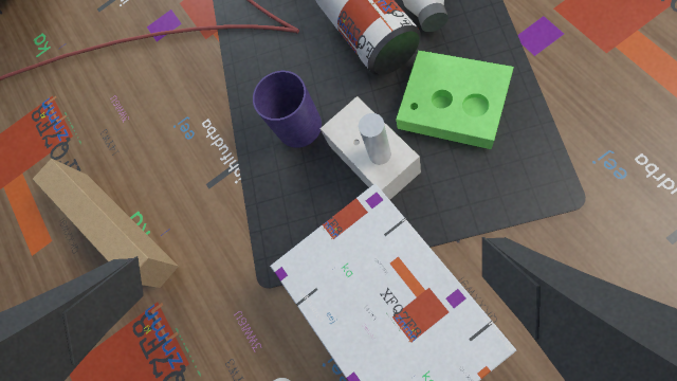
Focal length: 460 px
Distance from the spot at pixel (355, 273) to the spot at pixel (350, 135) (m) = 0.148 m
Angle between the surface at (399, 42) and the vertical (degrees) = 0°
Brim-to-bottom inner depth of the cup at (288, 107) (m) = 0.070 m
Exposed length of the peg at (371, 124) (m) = 0.067 m
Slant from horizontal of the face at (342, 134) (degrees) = 0°
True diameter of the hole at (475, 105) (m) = 0.026 m
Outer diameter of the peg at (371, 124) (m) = 0.022 m
